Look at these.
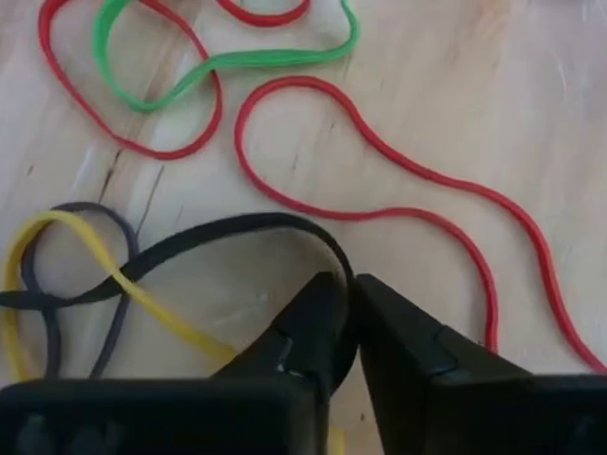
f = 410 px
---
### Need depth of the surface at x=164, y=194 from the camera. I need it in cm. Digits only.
11.0

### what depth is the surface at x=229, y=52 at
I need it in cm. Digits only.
11.5

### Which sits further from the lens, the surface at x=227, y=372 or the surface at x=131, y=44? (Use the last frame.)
surface at x=131, y=44

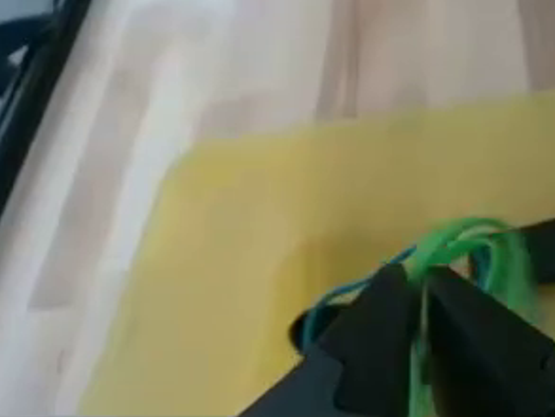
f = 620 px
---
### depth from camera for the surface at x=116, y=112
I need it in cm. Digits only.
39.0

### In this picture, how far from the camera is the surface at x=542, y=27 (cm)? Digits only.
25.2

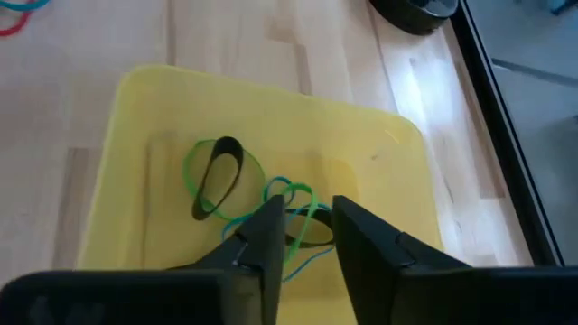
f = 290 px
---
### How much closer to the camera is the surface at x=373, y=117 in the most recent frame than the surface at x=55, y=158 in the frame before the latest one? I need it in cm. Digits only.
20.4

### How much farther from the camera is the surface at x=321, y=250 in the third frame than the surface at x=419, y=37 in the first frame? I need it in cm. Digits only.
9.4

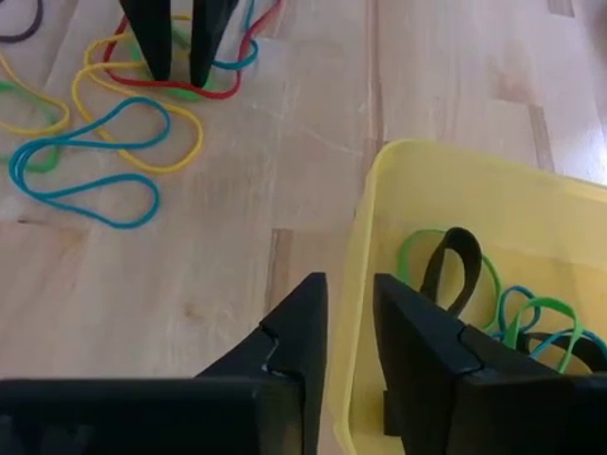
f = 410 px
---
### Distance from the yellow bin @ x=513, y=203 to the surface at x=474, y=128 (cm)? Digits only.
8.4

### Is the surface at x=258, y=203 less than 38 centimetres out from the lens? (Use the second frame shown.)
Yes.

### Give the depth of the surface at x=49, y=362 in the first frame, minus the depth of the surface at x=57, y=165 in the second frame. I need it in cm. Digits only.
-29.0

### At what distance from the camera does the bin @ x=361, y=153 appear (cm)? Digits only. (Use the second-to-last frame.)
23.5

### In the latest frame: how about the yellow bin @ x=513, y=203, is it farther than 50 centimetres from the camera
No.

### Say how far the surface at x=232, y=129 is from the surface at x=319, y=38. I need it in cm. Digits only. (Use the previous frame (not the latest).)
14.7

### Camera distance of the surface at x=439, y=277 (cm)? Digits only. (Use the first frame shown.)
11.2

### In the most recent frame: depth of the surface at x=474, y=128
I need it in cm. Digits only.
25.9

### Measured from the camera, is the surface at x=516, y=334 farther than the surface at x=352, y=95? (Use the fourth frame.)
No.

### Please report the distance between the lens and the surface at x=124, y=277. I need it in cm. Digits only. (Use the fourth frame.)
19.6

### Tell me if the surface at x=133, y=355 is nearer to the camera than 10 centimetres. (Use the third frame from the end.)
No.

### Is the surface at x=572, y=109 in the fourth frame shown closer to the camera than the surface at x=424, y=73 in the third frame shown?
Yes.

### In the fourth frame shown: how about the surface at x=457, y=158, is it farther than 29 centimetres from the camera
No.

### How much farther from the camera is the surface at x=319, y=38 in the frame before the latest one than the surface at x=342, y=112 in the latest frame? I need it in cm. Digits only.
4.0

